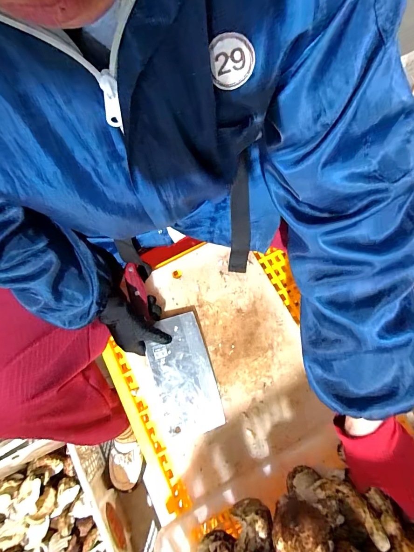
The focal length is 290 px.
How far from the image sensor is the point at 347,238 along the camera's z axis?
256 millimetres

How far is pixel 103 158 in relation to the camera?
0.718 ft

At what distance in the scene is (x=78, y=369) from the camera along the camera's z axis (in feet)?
1.466

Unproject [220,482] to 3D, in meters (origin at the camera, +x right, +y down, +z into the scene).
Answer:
(0.020, 0.317, 0.439)

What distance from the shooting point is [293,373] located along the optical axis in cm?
47.9

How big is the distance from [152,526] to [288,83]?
2.954 ft

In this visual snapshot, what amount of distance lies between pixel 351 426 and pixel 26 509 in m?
0.729

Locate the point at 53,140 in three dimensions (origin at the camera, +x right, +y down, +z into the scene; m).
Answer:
(-0.105, -0.093, 0.197)

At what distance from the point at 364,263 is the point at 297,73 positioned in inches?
6.31

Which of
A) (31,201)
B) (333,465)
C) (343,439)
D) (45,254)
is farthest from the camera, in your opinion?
(333,465)

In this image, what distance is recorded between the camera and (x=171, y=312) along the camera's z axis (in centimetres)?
50.4

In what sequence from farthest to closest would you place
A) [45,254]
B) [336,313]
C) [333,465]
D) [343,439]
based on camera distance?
1. [333,465]
2. [45,254]
3. [343,439]
4. [336,313]

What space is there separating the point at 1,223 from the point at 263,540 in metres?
0.493

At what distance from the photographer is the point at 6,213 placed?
0.328 metres

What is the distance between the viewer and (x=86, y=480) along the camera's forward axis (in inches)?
23.05

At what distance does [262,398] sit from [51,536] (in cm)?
59.1

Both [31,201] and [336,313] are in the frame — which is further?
[336,313]

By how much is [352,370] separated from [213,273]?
28.7 cm

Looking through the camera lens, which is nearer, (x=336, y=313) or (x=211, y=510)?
(x=336, y=313)

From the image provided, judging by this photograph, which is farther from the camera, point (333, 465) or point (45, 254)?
point (333, 465)

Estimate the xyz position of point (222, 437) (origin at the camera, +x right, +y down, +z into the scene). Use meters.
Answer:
(0.024, 0.257, 0.458)

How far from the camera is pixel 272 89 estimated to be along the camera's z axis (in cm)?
19.4

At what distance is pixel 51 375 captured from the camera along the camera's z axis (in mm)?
408
